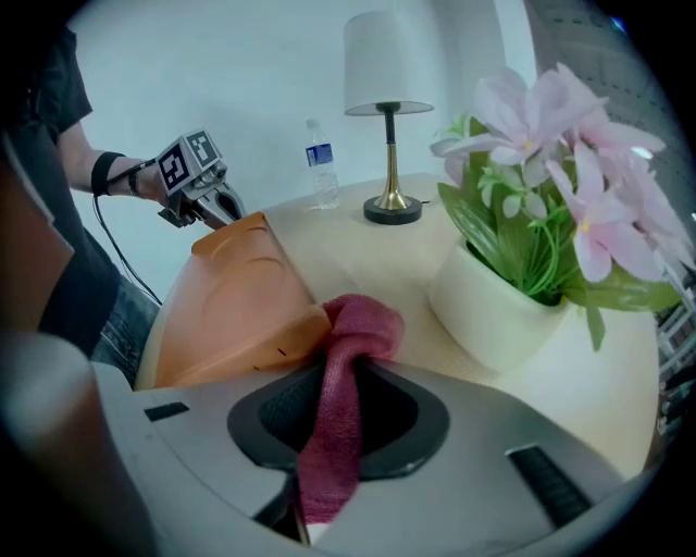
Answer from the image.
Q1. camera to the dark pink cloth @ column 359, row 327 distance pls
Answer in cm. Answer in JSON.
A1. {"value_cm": 10.2}

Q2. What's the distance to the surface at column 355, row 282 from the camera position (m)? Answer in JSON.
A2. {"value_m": 0.213}

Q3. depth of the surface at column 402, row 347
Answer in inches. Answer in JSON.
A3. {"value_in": 5.6}

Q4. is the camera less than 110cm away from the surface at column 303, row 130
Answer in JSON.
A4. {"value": true}

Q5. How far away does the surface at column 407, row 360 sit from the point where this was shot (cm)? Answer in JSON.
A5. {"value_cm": 13.2}

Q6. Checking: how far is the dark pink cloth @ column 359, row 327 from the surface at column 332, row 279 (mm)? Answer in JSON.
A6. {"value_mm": 129}

